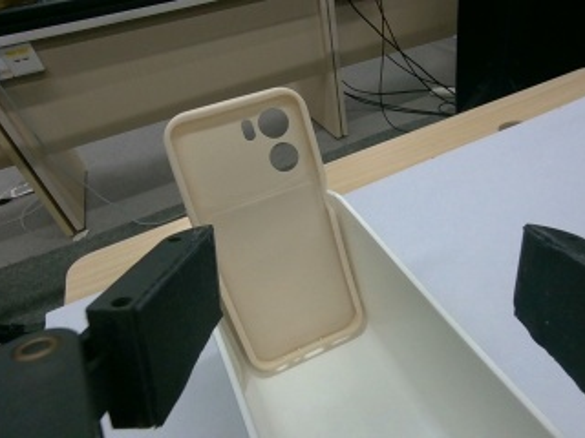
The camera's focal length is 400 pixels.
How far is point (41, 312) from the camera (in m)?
1.225
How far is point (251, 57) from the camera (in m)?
1.544
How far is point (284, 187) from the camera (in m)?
0.242
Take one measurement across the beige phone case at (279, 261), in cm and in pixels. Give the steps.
Physical size ~ 17.0 cm
Opposite edges: (226, 101), (311, 355)
Apparent size = sqrt((311 - 226)**2 + (355 - 101)**2) = 268 px
